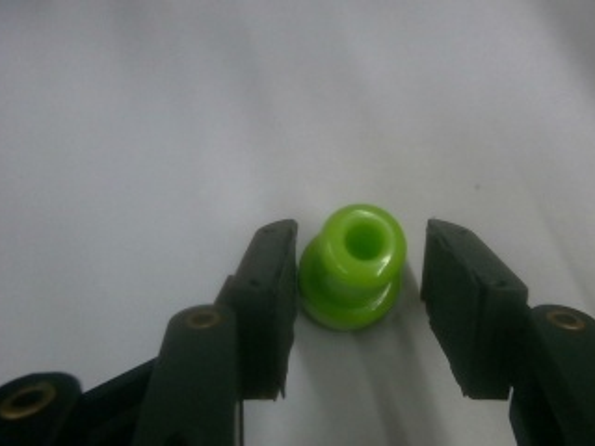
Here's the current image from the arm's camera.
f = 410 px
### gripper aperture needed for the small green plastic spool? Tell me briefly.
0.020 m wide.

### Could you estimate how far the small green plastic spool is from the camera? Tell me briefly.
It's about 0.079 m away.

